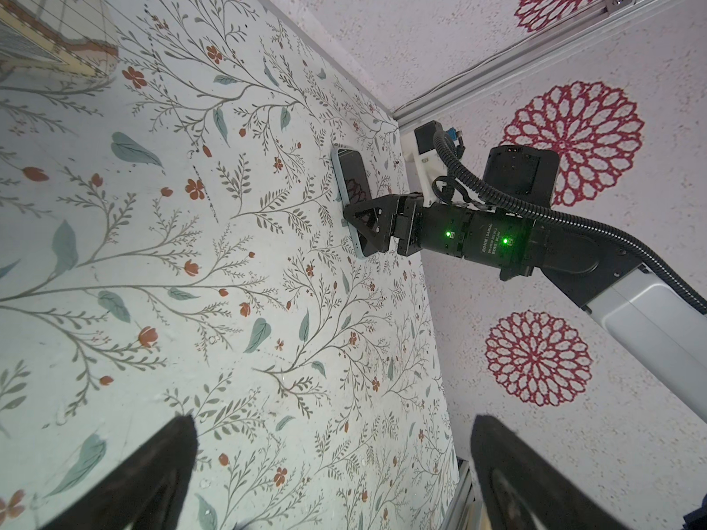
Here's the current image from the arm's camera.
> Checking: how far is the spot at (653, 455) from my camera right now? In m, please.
Estimated at 0.521 m.
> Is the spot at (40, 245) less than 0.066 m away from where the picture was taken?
no
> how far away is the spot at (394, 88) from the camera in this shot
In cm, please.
62.1 cm.
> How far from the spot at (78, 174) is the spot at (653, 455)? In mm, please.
Approximately 824 mm.
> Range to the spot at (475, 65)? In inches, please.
Depth: 24.4 in.
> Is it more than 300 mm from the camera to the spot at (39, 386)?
no
